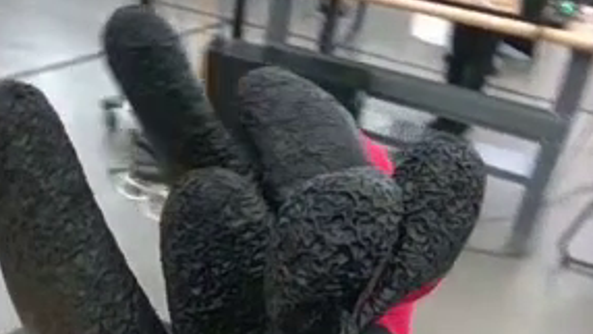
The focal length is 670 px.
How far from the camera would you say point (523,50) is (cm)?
The depth is 426.2 centimeters.
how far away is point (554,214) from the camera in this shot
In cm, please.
The camera is 294.9 centimeters from point (554,214).
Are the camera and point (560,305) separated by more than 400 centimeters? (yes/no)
No.
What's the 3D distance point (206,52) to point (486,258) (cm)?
Just about 131.0 centimeters.
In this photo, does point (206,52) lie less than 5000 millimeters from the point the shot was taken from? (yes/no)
Yes.
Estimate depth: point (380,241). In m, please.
Point (380,241) sits about 0.106 meters away.
